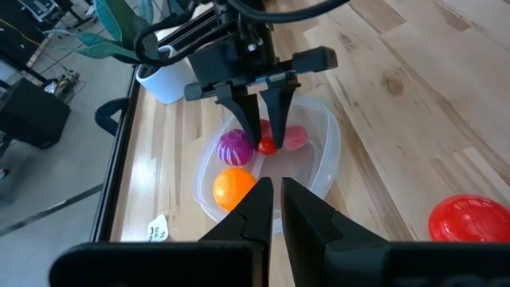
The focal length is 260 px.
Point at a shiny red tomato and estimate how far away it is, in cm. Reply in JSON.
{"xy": [268, 148], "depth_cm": 31.5}
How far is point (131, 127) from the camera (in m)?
0.553
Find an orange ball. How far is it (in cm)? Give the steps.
Pixel: (234, 182)
Edge pixels: (217, 202), (245, 169)
Apparent size = sqrt((245 - 217)^2 + (202 - 169)^2) = 43 px
Physical size: about 5.1 cm
Distance from the camera = focal length * physical size / apparent size = 260 * 5.1 / 43 = 30.8 cm
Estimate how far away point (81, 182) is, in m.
2.275
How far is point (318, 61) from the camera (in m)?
0.246
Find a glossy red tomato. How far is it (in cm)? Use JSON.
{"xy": [470, 218], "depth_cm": 18.6}
